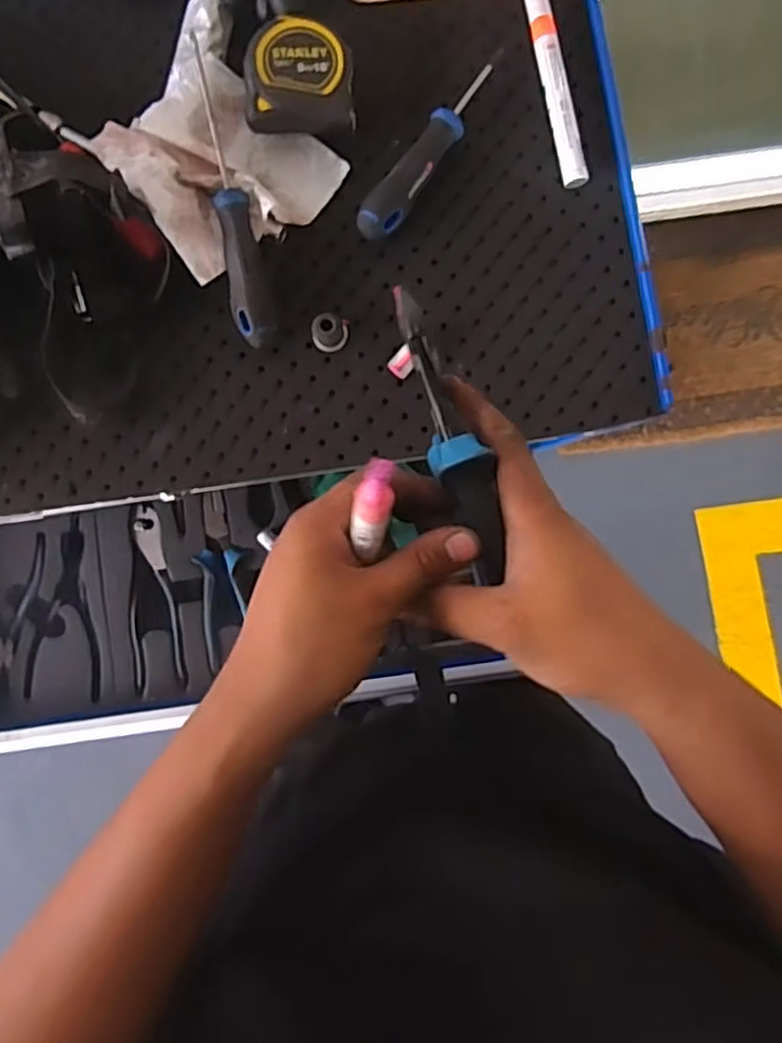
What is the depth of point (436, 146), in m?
0.445
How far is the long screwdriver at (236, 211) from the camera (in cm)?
45.1
